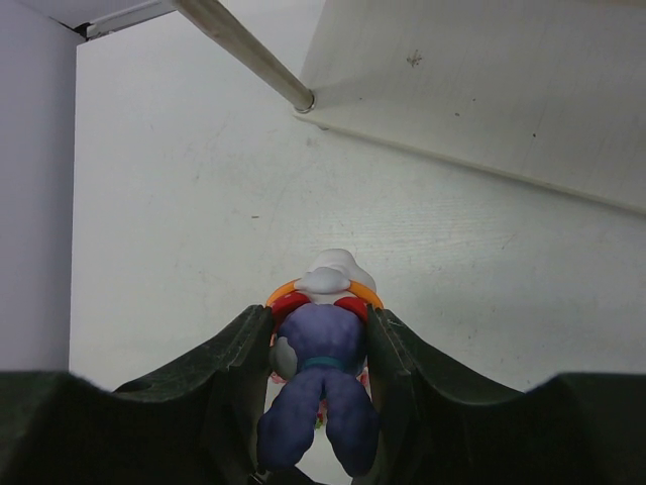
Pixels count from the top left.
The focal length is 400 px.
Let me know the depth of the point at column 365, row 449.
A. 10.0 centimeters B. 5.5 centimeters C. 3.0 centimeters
A.
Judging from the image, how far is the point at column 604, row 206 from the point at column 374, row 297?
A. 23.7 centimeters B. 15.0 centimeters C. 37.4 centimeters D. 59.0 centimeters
C.
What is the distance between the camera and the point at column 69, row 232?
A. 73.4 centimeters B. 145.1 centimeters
A.
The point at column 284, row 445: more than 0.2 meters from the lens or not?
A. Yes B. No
B.
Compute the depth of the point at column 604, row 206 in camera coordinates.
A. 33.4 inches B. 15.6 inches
B.
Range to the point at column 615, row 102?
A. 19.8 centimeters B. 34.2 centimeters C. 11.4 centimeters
B.
